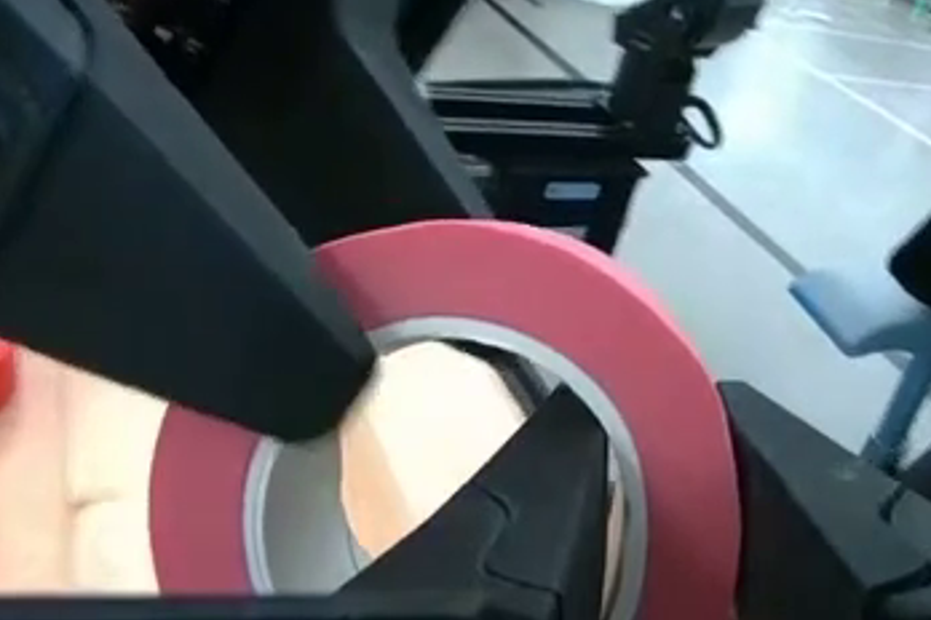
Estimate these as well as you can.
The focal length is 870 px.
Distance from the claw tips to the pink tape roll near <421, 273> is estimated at 37 millimetres.
